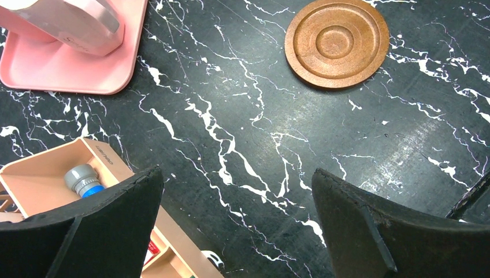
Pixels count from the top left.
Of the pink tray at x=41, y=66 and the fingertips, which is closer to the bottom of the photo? the fingertips
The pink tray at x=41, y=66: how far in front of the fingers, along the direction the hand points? approximately 0.233 m
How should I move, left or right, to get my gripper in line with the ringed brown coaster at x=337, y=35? right
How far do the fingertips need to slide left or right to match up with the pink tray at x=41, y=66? left 0.289 m
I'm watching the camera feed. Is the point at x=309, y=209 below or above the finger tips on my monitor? below
